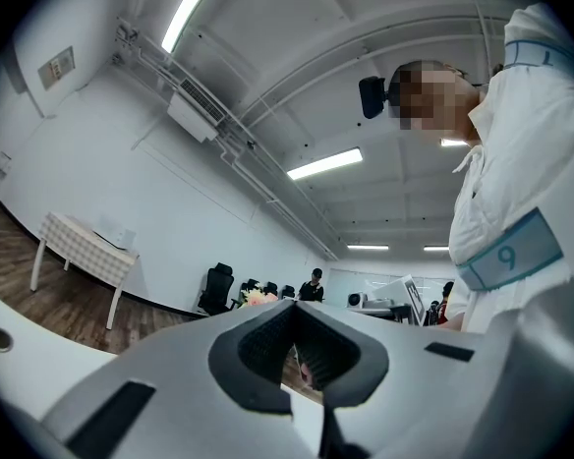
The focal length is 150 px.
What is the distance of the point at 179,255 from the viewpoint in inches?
83.06

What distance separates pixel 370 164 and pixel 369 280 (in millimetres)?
3536

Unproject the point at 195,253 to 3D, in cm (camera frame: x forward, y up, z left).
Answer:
(230.8, -39.8, 157.1)

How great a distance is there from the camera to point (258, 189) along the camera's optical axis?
2.85 meters

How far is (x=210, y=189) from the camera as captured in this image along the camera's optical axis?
2.53 metres

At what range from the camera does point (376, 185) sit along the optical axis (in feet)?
9.57

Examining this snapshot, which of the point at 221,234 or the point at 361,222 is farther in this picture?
the point at 361,222

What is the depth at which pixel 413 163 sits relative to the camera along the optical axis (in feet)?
6.89

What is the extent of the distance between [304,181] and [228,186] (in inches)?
72.00

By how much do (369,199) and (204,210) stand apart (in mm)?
3667

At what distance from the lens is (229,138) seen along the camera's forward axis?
85.46 inches

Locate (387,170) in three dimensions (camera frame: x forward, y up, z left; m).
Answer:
(2.477, 1.188, -1.988)

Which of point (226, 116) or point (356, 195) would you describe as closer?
point (226, 116)

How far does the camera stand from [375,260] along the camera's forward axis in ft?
14.33

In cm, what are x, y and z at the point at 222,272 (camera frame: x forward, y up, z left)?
(245.3, -75.8, 113.7)

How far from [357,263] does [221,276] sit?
168.45 inches

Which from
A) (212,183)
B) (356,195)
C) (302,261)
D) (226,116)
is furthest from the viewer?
(302,261)

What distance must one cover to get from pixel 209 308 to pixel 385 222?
15.672 feet

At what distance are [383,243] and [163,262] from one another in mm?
5727

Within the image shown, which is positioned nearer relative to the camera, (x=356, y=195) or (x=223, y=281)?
(x=223, y=281)

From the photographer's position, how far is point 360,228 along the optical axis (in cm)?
438.7

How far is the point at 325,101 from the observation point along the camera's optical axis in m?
1.73

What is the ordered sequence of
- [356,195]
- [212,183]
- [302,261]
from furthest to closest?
[302,261] > [356,195] > [212,183]
